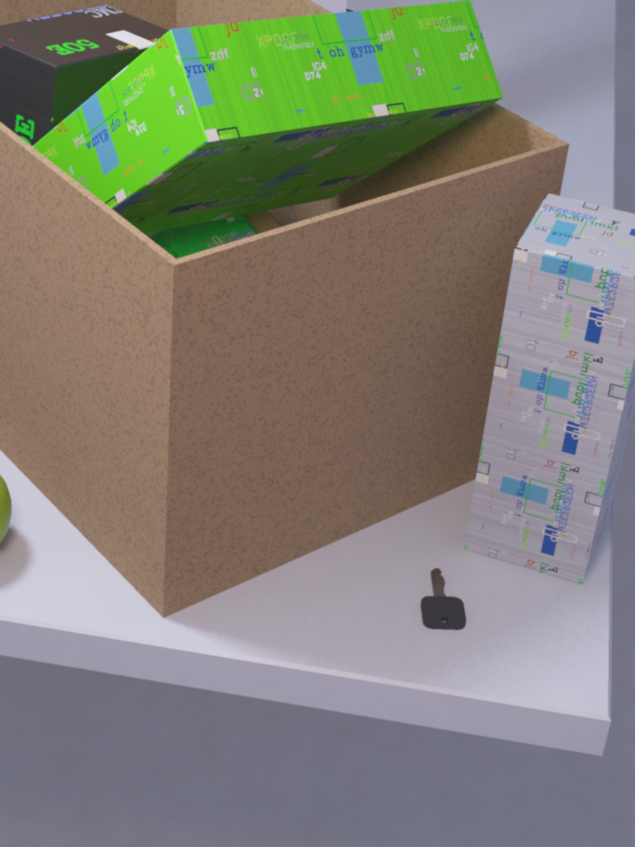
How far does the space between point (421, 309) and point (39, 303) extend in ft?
0.68

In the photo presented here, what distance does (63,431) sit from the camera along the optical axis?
904mm

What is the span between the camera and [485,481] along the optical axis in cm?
91.0

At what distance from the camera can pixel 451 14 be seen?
0.88 meters

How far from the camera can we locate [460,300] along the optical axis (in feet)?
2.94

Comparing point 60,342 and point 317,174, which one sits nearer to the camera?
point 60,342

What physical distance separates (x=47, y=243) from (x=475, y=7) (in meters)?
0.92

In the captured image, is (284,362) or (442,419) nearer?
(284,362)

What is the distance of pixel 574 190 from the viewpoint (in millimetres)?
1329

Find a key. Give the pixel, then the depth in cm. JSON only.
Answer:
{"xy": [441, 607], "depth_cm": 89.6}

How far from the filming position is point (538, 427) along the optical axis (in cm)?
87.8

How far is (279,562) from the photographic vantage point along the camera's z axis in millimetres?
916

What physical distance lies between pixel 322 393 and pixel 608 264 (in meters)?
0.16

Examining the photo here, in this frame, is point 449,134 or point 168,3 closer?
point 449,134

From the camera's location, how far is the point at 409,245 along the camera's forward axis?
0.85 m

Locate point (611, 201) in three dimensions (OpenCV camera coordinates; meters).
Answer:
(0.239, -0.181, 1.318)

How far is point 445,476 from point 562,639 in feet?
0.45

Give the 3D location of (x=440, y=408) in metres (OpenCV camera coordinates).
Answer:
(0.071, -0.009, 0.938)
